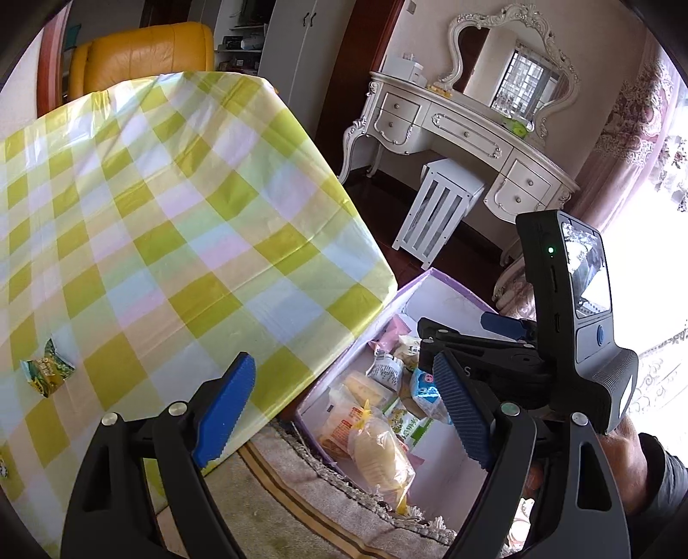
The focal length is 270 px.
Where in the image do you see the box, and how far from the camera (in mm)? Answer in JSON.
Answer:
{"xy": [447, 287], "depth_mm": 398}

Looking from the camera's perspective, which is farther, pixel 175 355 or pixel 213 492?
pixel 175 355

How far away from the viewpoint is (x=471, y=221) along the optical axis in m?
1.643

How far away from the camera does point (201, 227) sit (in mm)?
282

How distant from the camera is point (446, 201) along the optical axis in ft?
3.484

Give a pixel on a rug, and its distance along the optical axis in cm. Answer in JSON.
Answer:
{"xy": [301, 485], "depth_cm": 14.5}

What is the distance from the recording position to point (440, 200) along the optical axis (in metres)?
1.076

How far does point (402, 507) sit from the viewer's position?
6.47 inches

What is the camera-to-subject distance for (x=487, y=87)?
46.50 inches

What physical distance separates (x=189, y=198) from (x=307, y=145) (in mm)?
172

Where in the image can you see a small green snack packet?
(47,370)

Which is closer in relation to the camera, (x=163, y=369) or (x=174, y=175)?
(x=163, y=369)

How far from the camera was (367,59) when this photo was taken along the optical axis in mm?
1063

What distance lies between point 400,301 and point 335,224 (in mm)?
150

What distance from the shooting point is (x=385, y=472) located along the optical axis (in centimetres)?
19.1

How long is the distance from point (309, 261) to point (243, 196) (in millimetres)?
126

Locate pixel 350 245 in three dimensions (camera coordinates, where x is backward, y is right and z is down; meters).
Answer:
(-0.310, 0.006, -0.048)

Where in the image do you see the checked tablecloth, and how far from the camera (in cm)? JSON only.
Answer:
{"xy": [172, 215], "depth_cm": 27.9}

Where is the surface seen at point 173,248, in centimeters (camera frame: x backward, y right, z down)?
(-25.3, -19.4, -4.3)

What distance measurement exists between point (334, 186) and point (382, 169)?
1.709 metres

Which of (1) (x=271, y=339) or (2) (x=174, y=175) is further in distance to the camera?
(2) (x=174, y=175)
